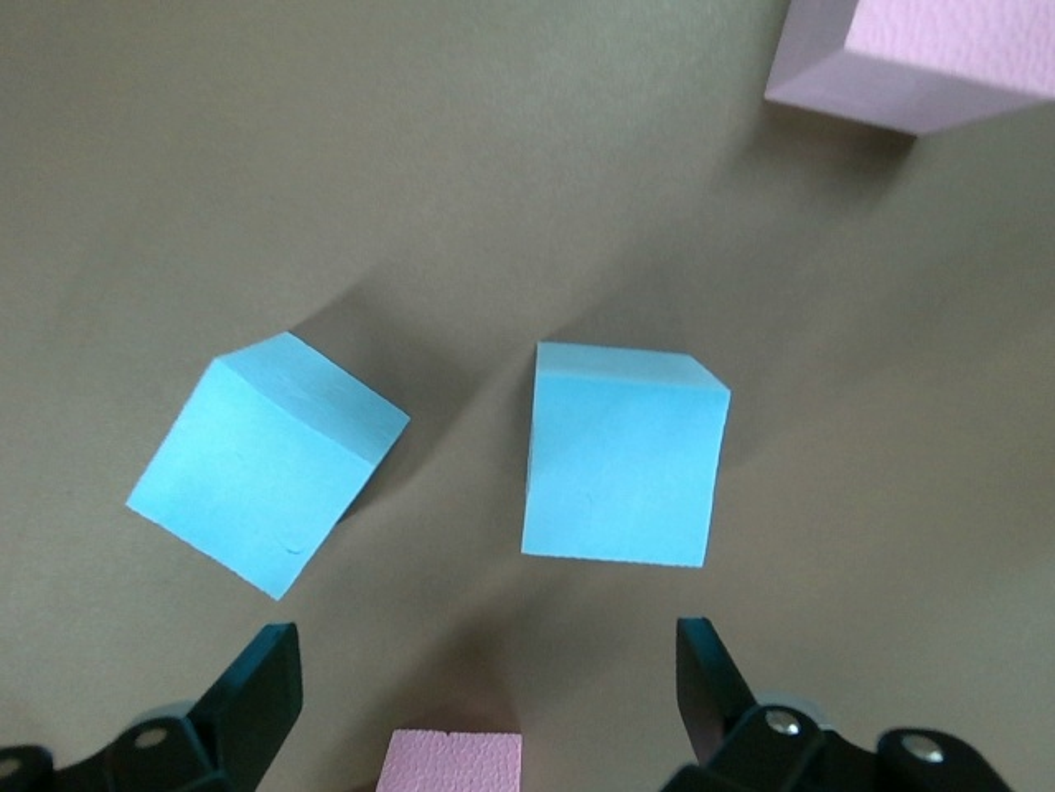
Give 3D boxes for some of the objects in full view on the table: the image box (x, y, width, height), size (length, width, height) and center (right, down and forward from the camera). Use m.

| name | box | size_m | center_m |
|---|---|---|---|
| blue foam cube | [523, 343, 207, 223] | [0.062, 0.058, 0.058] | [0.030, 0.016, 0.226] |
| blue foam cube | [127, 333, 282, 266] | [0.062, 0.058, 0.058] | [-0.087, 0.020, 0.230] |

